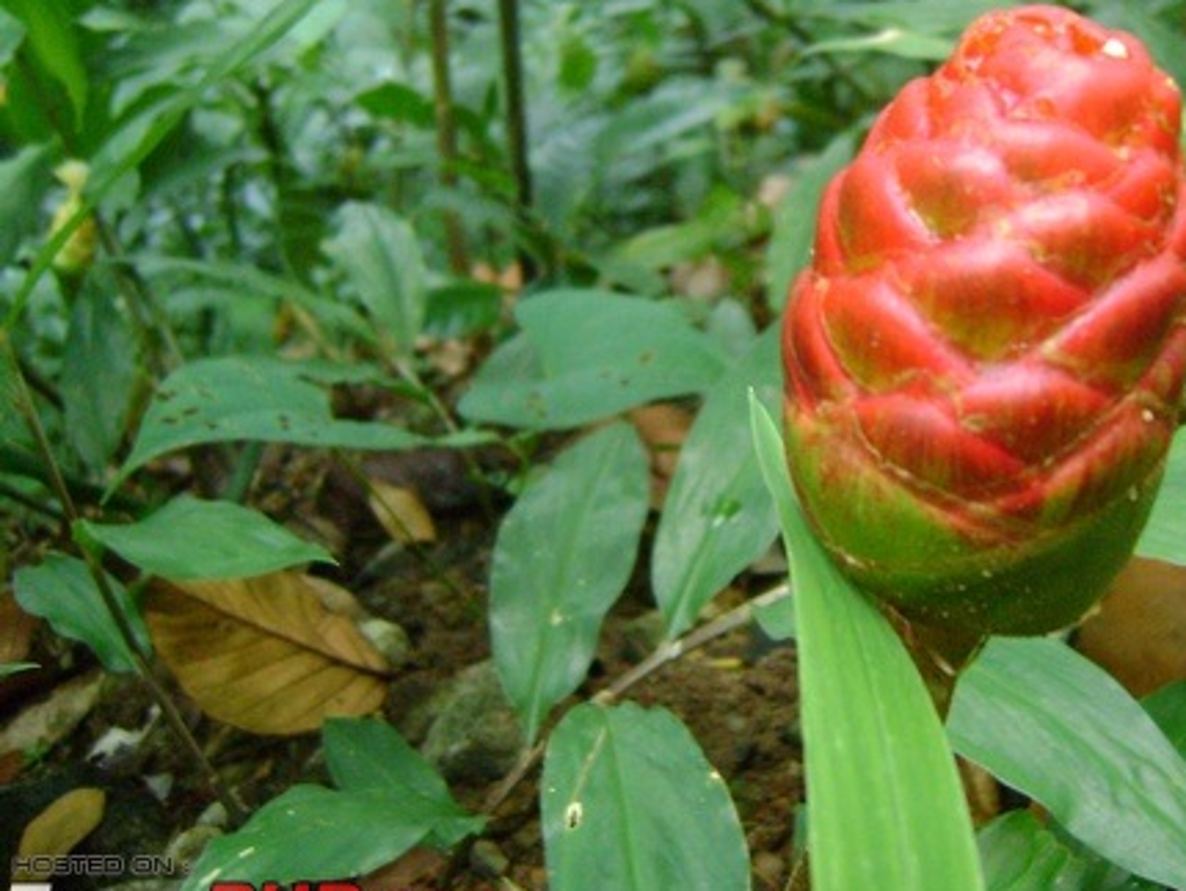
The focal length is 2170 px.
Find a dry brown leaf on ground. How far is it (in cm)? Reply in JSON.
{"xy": [263, 652], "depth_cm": 71.1}
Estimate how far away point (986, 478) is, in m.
0.463
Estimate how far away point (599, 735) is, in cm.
59.6
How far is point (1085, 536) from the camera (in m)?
0.475
